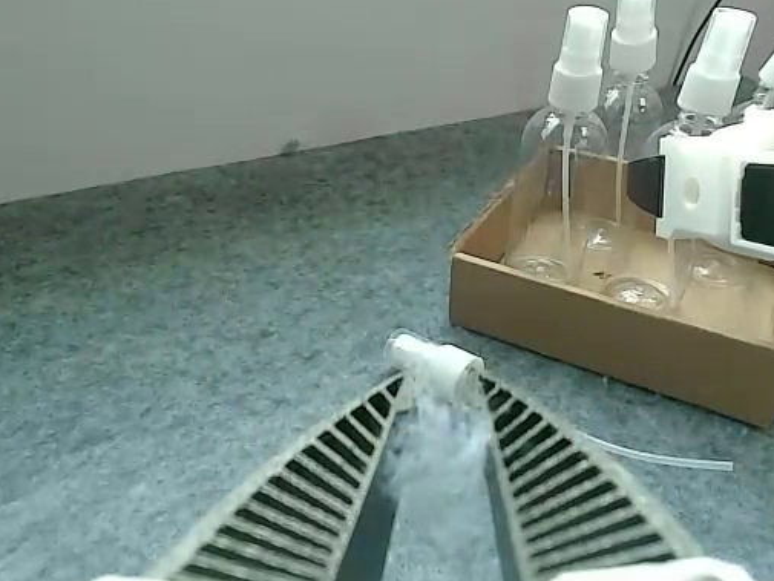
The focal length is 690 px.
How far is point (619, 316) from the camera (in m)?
0.297
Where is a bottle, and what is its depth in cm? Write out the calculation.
Position in the image: (564, 132)
Endpoints: (523, 132), (605, 151)
Apparent span = √((605 − 523)² + (151 − 132)²) = 84 px
Actual span ≈ 4.1 cm
Distance from the camera = focal length × actual span / apparent span = 690 × 4.1 / 84 = 33.7 cm
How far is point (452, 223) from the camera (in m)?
0.429
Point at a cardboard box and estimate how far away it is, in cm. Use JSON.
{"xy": [721, 351], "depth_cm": 28.6}
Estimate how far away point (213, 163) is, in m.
0.469
